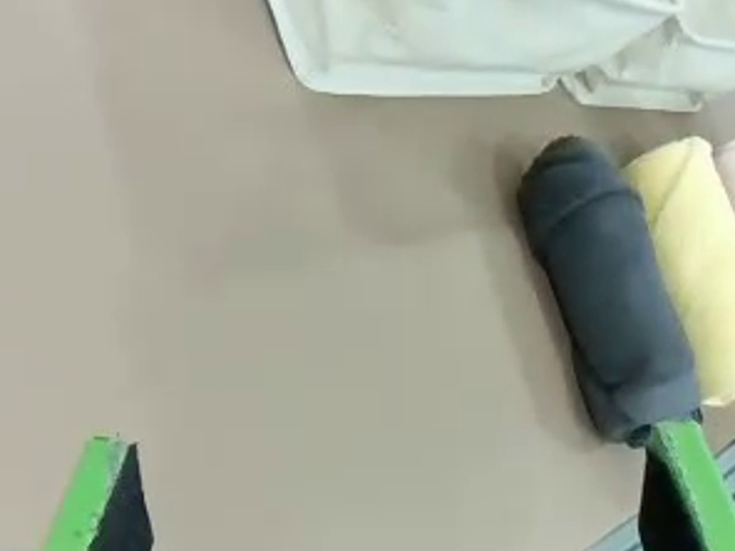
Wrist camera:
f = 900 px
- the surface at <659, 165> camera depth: 704 mm
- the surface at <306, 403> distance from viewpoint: 436 mm
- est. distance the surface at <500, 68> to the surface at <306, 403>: 275 mm
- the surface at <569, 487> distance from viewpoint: 556 mm
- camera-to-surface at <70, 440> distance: 346 mm
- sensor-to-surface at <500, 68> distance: 583 mm
